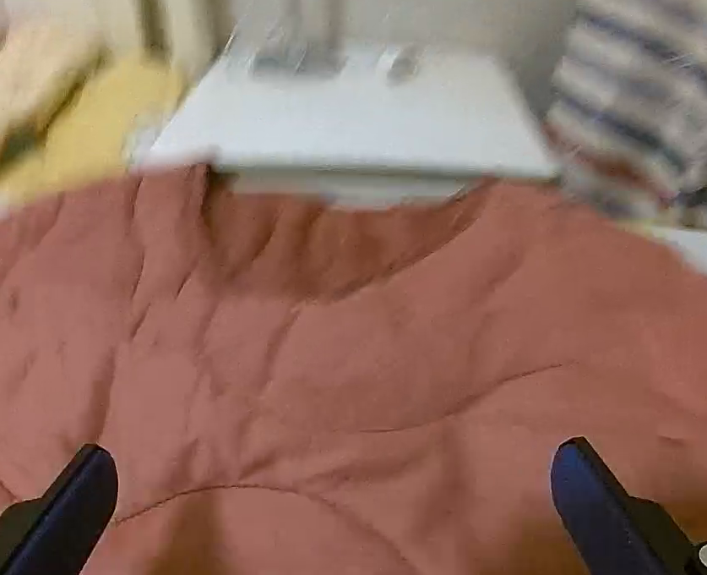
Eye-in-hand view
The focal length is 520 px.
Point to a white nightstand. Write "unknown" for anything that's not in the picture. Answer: (349, 125)
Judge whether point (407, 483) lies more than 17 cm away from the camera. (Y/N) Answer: N.
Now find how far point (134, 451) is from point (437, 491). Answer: Point (134, 451) lies at a distance from point (437, 491) of about 8.4 cm.
